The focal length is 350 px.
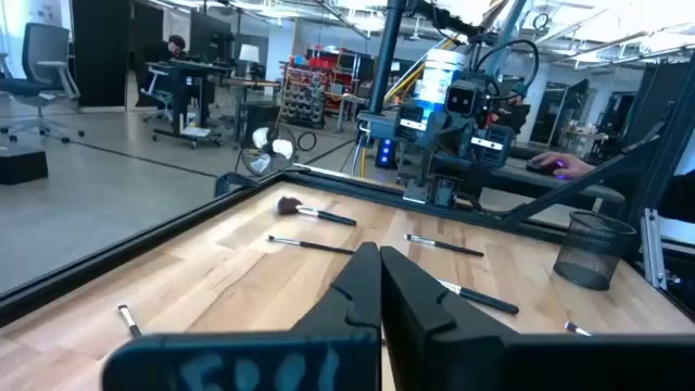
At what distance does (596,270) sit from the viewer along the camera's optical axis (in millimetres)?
437

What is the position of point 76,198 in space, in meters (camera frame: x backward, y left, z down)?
(-1.931, 1.522, -0.003)

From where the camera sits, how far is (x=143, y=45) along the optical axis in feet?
11.583

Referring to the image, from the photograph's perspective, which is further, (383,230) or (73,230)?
(73,230)

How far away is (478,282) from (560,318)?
84 millimetres

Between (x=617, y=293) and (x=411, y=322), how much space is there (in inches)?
18.29

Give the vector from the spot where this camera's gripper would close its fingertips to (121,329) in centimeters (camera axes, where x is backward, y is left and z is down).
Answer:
(-15.8, 18.6, 8.2)

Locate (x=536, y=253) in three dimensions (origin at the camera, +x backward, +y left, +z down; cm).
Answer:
(-47.0, -25.0, 7.4)

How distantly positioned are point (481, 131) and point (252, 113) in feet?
9.652

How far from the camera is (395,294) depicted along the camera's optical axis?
0.262 ft

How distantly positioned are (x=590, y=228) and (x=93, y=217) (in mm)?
2087

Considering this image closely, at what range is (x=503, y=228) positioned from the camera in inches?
20.60

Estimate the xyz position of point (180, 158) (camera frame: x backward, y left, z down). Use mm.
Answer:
(-2678, 1299, -311)

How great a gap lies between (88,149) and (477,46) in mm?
2945

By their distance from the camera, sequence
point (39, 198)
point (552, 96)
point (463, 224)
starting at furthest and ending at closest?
point (552, 96) > point (39, 198) > point (463, 224)

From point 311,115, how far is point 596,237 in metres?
3.415

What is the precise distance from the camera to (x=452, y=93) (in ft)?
1.637

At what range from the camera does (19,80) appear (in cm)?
274.3

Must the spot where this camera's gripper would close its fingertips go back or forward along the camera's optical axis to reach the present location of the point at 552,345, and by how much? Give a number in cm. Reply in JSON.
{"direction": "back", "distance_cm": 7.3}

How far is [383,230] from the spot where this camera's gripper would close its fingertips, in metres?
0.360

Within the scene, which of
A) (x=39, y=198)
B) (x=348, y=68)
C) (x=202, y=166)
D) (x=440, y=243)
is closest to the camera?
(x=440, y=243)

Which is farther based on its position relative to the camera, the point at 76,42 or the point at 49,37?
the point at 76,42

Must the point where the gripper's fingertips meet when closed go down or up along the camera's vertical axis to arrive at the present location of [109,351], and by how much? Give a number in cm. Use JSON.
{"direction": "down", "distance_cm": 9.0}

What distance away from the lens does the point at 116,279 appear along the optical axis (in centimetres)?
31.4

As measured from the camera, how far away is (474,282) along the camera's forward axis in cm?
39.0

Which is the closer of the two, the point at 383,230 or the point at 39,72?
the point at 383,230

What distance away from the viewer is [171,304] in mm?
297
